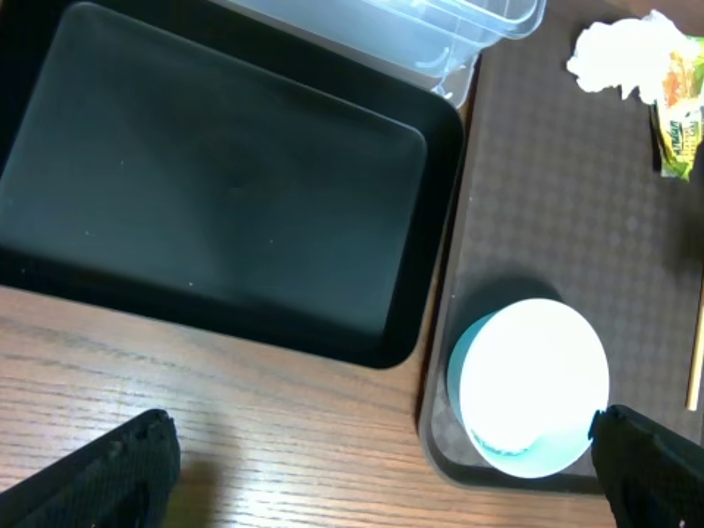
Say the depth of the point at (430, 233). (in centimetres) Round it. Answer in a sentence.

Relative to the camera, the point at (430, 233) sits at a depth of 33 centimetres.

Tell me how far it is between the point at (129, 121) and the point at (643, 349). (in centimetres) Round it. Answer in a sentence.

The actual distance between the point at (129, 121) and the point at (643, 349) is close to 43 centimetres.

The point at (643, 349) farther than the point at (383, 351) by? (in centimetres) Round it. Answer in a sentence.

How much farther the point at (643, 349) is than the point at (383, 351) from the camera: 7 centimetres.

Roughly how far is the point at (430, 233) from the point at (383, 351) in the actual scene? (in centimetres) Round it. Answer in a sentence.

The real-world distance between the point at (430, 233) and the point at (383, 351) is approximately 9 centimetres.

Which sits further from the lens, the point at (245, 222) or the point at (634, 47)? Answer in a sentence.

For the point at (634, 47) versus the point at (245, 222), the deeper object is the point at (634, 47).

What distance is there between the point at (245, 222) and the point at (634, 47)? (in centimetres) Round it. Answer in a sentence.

Measured point to point, the point at (245, 222) and the point at (634, 47) are 34 centimetres apart.

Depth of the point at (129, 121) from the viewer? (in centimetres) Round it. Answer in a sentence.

From where the picture was taken, the point at (129, 121) is about 30 centimetres away.

